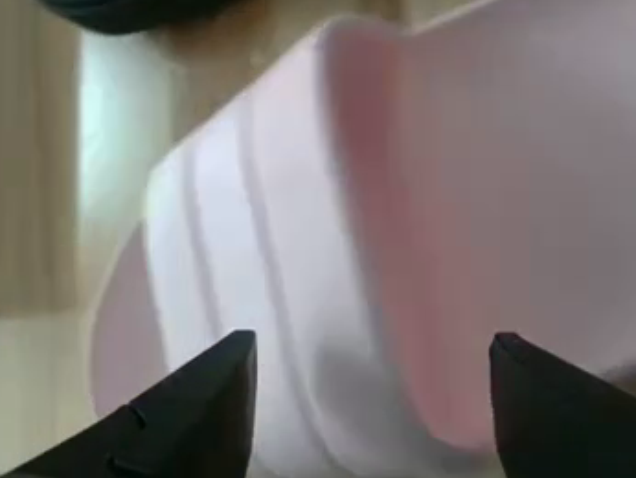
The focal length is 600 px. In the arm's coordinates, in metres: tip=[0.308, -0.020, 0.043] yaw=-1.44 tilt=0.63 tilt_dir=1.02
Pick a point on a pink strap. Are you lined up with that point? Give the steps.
Pink strap: at (361, 273)
Spot straight below the gripper: (479, 332)
Error right in the image ≈ -0.011 m
Error up in the image ≈ 0.017 m
Image right, in the arm's axes = (cos(yaw), sin(yaw)) = (cos(-1.44), sin(-1.44)) = (0.130, -0.991)
Image up, in the arm's axes = (-sin(yaw), cos(yaw)) = (0.991, 0.130)
Move = error right × image right + error up × image up = -0.011 × (0.130, -0.991) + 0.017 × (0.991, 0.130) = (0.015, 0.013) m
New position = tip + move = (0.308, -0.020) + (0.015, 0.013) = (0.323, -0.007) m
Length of the move = √(0.015² + 0.013²) = 0.01985 m
Lined up (within 0.02 m)? 0.01985 < 0.02, so yes
